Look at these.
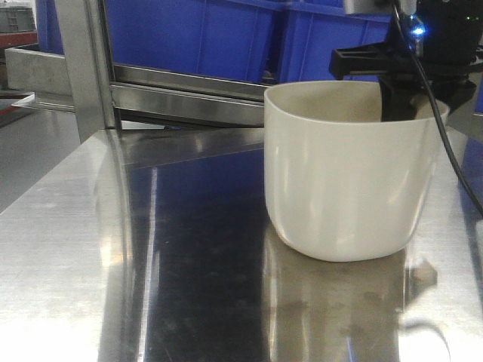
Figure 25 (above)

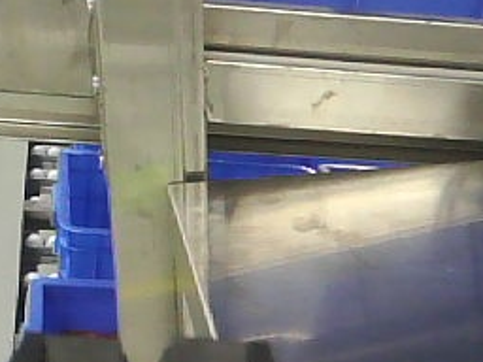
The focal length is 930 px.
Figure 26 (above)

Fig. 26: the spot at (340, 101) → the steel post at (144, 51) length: 0.129 metres
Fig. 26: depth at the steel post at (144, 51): 0.540 metres
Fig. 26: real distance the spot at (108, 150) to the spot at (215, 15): 0.116 metres
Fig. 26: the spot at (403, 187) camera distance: 0.578 metres
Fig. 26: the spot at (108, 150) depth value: 0.557 metres
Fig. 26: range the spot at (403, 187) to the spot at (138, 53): 0.177 metres
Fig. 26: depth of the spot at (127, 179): 0.564 metres
